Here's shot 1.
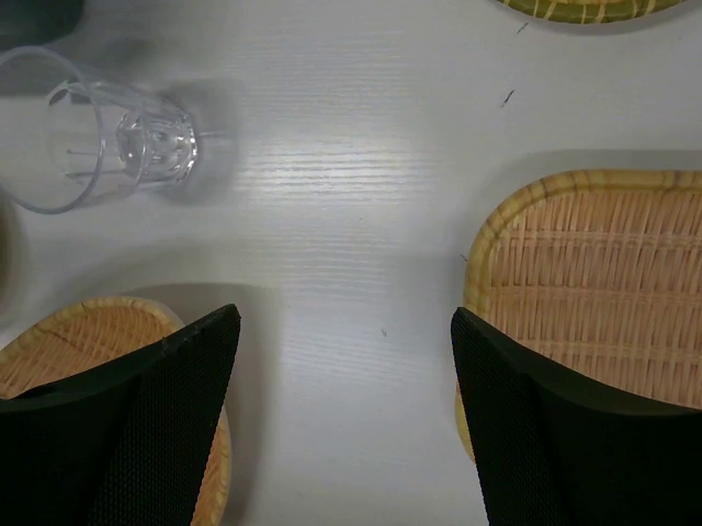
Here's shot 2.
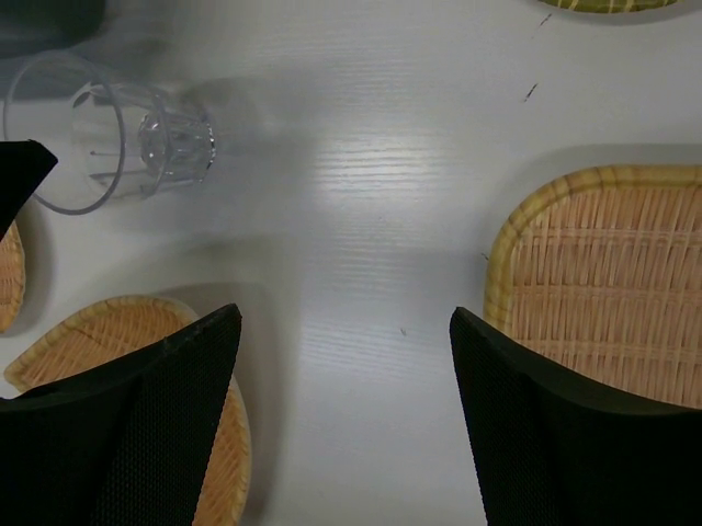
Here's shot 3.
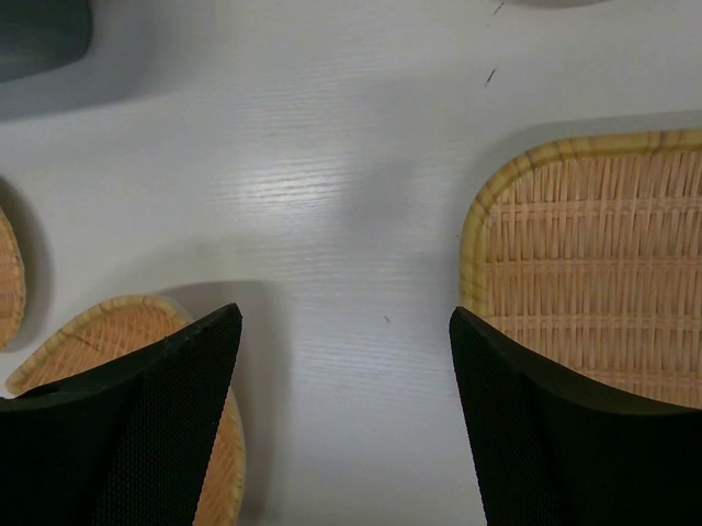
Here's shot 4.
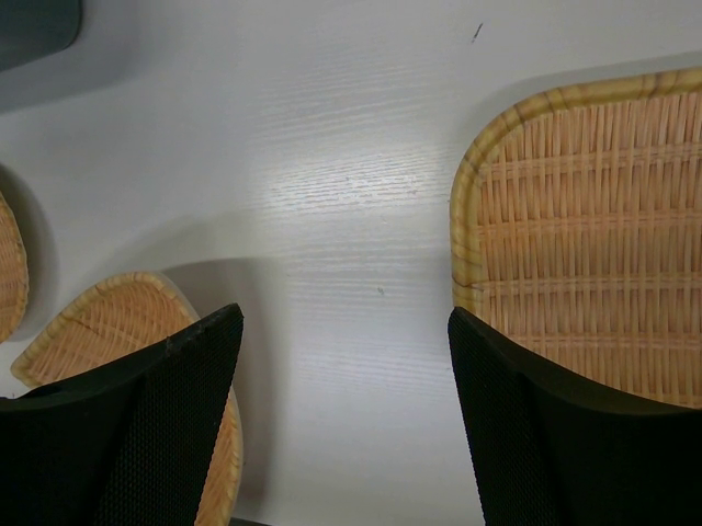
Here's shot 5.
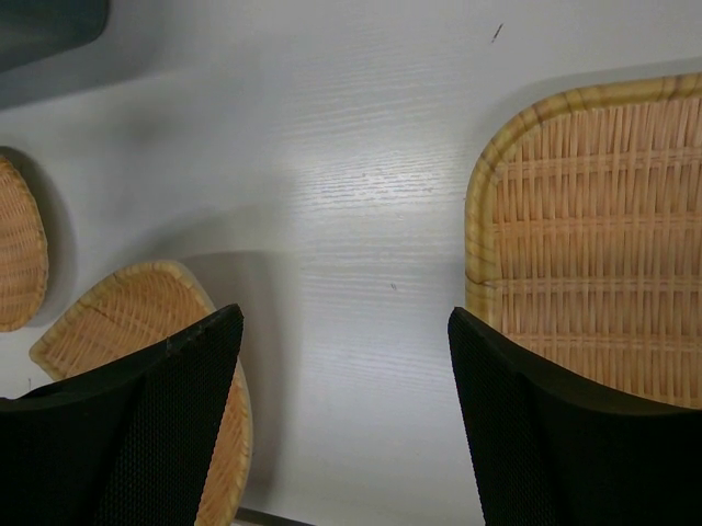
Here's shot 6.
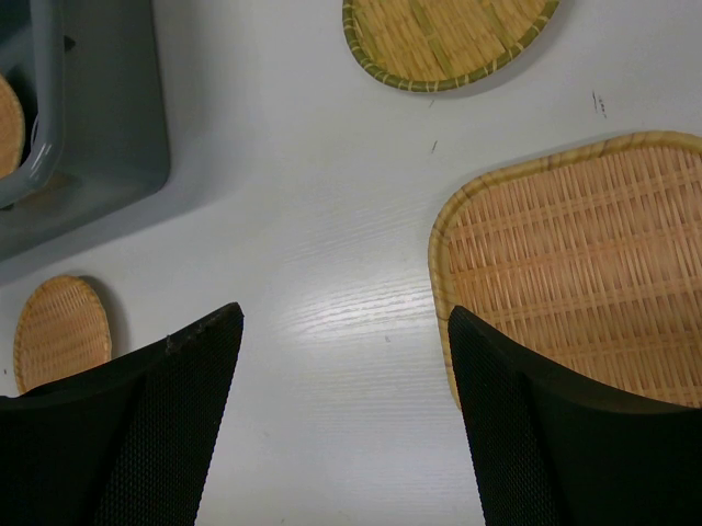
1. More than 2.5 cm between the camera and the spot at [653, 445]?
Yes.
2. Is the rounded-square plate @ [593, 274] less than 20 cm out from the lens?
No.
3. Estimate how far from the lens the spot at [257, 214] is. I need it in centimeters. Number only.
41.2
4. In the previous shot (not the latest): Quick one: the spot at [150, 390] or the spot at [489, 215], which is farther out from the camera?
spot at [489, 215]
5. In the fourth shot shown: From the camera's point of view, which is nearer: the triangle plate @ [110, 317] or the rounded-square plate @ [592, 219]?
rounded-square plate
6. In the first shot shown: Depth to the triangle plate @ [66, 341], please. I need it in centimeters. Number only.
32.8
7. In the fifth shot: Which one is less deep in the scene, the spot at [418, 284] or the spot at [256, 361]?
spot at [418, 284]
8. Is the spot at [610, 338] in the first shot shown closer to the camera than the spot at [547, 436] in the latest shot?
No.
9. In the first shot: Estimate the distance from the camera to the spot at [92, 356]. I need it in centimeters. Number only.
33.5
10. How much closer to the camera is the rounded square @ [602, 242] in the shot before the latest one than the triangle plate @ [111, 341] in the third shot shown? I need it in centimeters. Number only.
11.9
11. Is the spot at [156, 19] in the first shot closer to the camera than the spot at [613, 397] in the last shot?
No.
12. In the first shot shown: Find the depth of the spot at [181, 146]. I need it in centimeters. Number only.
29.4
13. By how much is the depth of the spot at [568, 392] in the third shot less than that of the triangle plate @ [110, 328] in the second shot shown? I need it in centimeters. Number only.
25.1
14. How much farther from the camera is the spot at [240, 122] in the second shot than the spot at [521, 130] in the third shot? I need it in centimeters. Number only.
4.3
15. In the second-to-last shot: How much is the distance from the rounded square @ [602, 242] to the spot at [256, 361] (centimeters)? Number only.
24.9
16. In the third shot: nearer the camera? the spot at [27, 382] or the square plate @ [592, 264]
square plate @ [592, 264]
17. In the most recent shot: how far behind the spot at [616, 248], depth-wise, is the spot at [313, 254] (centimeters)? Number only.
10.7
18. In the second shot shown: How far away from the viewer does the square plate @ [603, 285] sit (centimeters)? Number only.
22.8
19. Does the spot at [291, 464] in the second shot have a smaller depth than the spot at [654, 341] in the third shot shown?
No.
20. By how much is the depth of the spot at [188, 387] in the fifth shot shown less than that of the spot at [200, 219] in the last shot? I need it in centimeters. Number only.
33.6
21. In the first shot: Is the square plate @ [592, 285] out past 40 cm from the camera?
No.
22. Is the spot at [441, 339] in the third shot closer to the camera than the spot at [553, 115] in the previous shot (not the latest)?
No.
